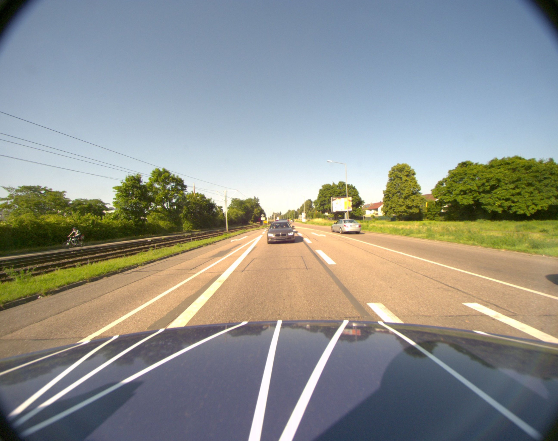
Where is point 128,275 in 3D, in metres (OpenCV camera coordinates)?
(-5.44, 1.90, 7.05)

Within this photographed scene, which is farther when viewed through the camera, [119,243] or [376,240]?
[119,243]

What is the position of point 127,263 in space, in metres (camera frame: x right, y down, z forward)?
(-6.79, 1.82, 8.73)

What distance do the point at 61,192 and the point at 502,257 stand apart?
334ft

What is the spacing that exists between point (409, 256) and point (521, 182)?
35127 millimetres

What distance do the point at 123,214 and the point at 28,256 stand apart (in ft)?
48.9

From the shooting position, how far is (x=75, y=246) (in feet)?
58.3

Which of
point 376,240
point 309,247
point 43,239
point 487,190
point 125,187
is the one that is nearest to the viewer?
point 309,247

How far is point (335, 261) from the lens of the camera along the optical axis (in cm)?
746

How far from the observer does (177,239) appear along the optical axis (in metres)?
21.7

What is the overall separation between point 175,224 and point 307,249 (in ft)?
111

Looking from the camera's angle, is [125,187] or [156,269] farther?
[125,187]

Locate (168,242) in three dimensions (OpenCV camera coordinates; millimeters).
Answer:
(-11539, 2030, 20321)

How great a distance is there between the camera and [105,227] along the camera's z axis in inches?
914

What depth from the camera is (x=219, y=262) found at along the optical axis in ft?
27.6

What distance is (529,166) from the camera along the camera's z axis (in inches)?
1083

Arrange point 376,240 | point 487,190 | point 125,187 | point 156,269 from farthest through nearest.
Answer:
point 487,190 > point 125,187 > point 376,240 > point 156,269

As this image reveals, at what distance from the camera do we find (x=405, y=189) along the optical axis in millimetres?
48372

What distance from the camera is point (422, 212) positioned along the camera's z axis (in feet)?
162

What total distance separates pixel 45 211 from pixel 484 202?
4328 inches

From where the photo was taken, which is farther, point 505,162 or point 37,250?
point 505,162

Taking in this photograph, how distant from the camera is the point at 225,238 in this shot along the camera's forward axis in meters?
19.1

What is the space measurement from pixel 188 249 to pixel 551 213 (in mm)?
52269
